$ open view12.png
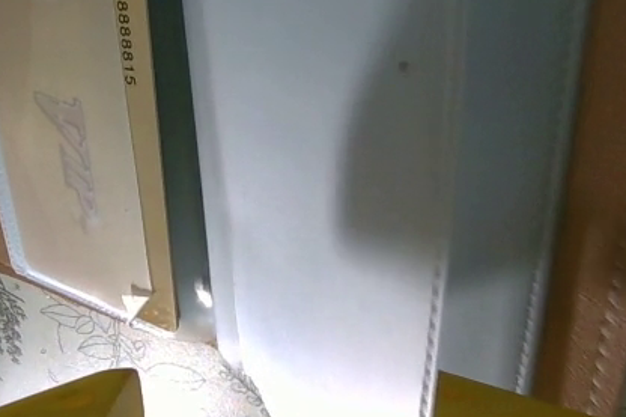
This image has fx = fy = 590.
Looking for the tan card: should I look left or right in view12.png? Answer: left
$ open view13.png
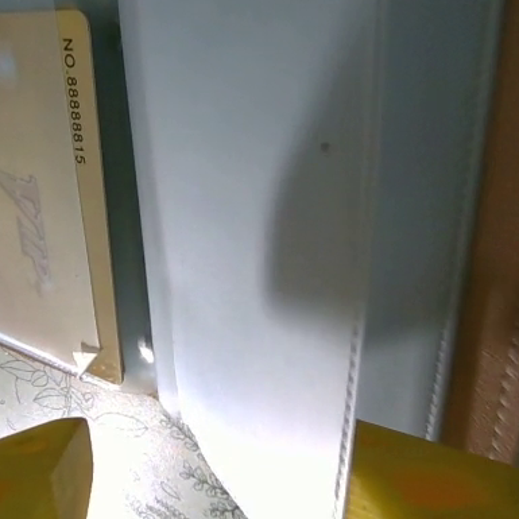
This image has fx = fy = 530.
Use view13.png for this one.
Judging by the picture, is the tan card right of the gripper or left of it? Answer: left
